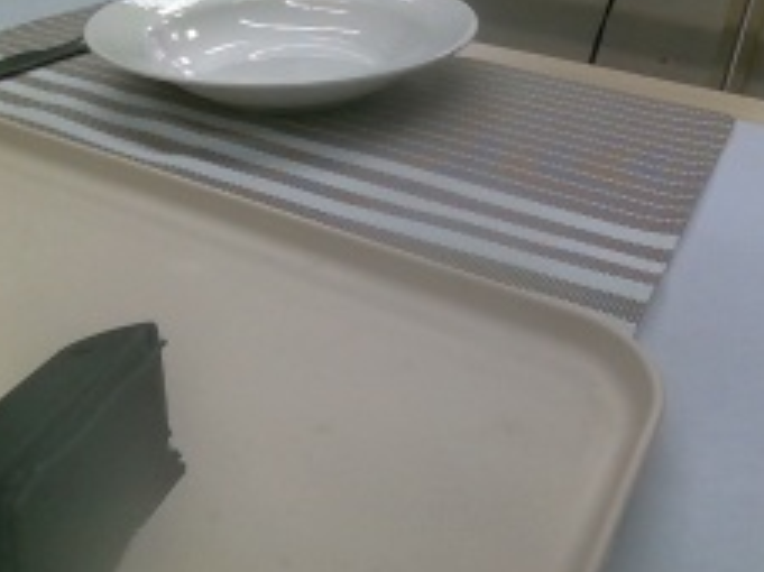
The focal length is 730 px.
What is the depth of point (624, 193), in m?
0.316
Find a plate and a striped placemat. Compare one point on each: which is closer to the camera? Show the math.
Plate: pixel (291, 38), depth ≈ 45.1 cm
Striped placemat: pixel (523, 173), depth ≈ 32.5 cm
Comparison: 32.5 < 45.1
Closer to the camera: striped placemat
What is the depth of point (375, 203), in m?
0.300
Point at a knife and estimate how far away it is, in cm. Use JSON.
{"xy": [21, 62], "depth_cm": 42.4}
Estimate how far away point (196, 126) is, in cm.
35.9
